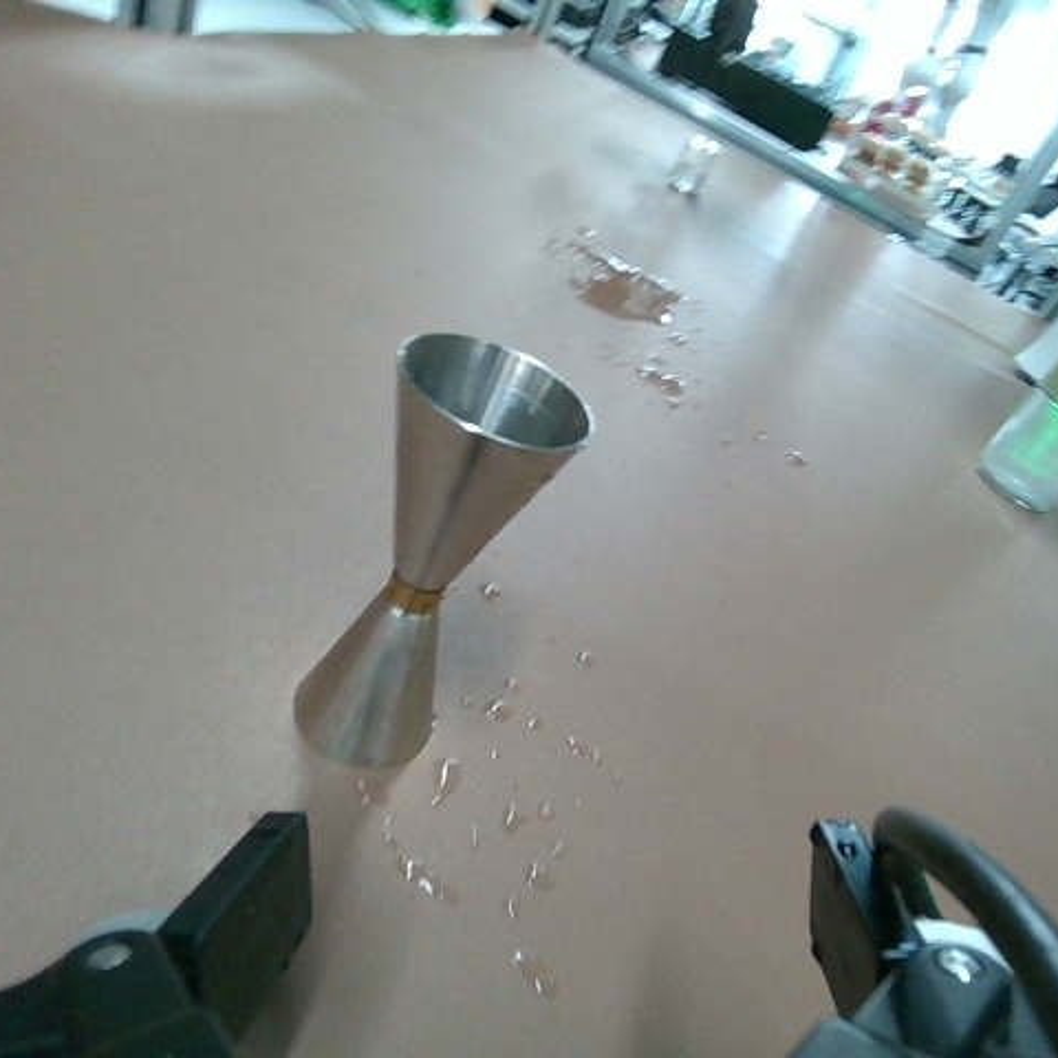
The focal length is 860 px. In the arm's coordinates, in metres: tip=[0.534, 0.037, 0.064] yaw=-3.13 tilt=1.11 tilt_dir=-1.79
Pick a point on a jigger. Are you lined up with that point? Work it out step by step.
Jigger: pixel (459, 494)
Going straight down, the gripper lands at: (454, 1027)
Gap right in the image ≈ -0.039 m
Gap up in the image ≈ 0.063 m
Image right, in the arm's axes = (cos(yaw), sin(yaw)) = (cos(-3.13), sin(-3.13)) = (-1.000, -0.012)
Image up, in the arm's axes = (-sin(yaw), cos(yaw)) = (0.012, -1.000)
Move = gap right × image right + gap up × image up = -0.039 × (-1.000, -0.012) + 0.063 × (0.012, -1.000) = (0.040, -0.063) m
Goal = tip + move = (0.534, 0.037) + (0.040, -0.063) = (0.574, -0.026) m
Distance to move = √(0.040² + (-0.063)²) = 0.075 m
Lined up (within 0.02 m)? 0.075 ≥ 0.02, so no
